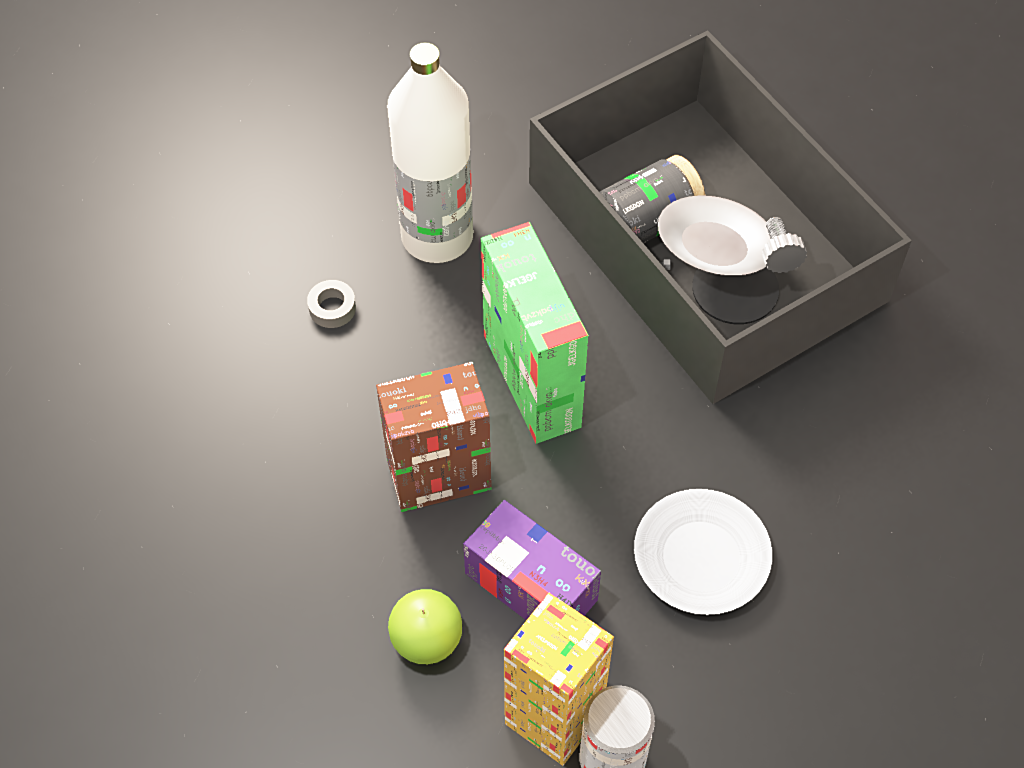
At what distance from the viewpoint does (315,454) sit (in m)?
1.727

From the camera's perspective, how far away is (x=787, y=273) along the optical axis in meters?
1.851

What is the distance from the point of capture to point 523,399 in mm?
1716

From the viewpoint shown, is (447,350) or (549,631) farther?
(447,350)

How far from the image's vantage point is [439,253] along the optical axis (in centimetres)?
184.7

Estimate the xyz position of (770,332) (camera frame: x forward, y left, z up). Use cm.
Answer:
(169.8, -28.3, 5.6)

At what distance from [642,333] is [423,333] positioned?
25.5cm

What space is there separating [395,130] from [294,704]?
61.8cm

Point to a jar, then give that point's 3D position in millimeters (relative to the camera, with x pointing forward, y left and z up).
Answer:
(652, 194), at (1817, -164, 222)

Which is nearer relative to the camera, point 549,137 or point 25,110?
point 549,137

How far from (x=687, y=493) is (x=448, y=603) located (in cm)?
29.6

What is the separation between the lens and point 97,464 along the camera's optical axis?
67.73 inches

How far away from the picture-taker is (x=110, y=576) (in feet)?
5.413

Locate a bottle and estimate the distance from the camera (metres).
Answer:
[431,159], 1.698 metres

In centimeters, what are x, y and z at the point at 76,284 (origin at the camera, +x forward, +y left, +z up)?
(184.7, 51.8, 11.8)

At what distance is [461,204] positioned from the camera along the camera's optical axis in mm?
1790

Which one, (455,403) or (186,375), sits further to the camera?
(186,375)

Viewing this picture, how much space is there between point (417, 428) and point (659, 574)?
307mm

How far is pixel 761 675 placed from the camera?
5.222 feet
